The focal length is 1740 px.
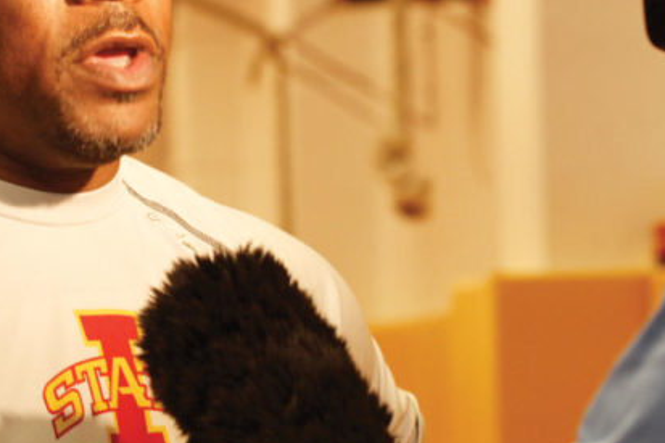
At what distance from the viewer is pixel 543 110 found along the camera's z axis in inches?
214

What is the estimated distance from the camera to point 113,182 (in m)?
1.64

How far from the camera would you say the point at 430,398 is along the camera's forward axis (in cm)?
537

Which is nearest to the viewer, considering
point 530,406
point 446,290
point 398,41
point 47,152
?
point 47,152

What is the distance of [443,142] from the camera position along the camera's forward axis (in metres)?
7.46

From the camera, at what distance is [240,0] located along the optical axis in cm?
1072

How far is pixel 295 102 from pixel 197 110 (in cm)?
242

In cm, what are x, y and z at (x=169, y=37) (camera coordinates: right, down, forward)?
(-16, -18, 167)

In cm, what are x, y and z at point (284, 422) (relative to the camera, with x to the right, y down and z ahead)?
(-3, 13, 115)

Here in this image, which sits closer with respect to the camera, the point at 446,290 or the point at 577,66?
the point at 577,66

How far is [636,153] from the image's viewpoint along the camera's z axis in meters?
5.47

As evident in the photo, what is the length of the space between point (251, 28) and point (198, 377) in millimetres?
6290

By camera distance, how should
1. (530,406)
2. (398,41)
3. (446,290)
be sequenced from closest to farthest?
(530,406)
(398,41)
(446,290)

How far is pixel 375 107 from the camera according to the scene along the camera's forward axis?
8.36 m

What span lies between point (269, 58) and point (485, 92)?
86.1 inches

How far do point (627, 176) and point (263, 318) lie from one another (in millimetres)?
4345

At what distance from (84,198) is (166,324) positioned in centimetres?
34

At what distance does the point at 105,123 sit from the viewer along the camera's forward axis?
1553 millimetres

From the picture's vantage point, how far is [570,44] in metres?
5.44

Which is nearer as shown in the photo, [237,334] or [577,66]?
[237,334]

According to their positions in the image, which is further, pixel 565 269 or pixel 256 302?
pixel 565 269

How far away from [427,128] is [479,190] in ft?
2.52

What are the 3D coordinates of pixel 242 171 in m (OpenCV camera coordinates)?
(-0.56, -0.31, 10.82)
